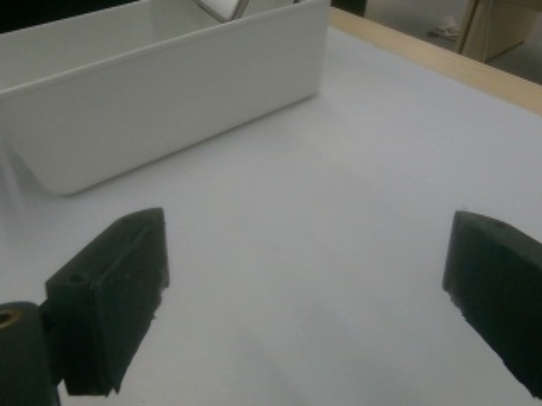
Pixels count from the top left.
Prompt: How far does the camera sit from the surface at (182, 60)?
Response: I'd say 26.2 cm.

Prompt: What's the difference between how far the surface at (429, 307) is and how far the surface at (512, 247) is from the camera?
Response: 13.0 cm more distance.

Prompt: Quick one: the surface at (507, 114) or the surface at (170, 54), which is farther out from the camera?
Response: Probably the surface at (507, 114).

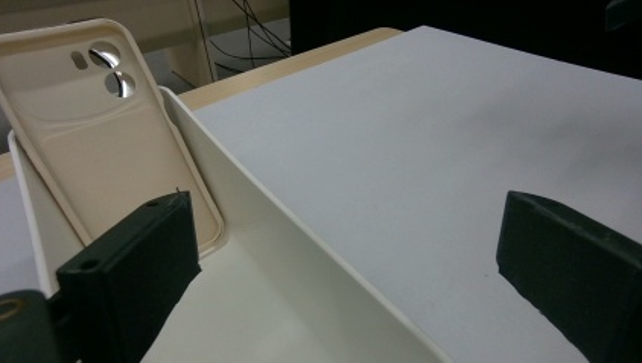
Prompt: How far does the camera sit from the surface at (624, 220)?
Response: I'd say 27.6 cm.

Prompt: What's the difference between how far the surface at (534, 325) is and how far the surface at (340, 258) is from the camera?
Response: 7.7 cm more distance.

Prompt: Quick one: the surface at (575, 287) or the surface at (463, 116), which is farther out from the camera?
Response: Probably the surface at (463, 116).

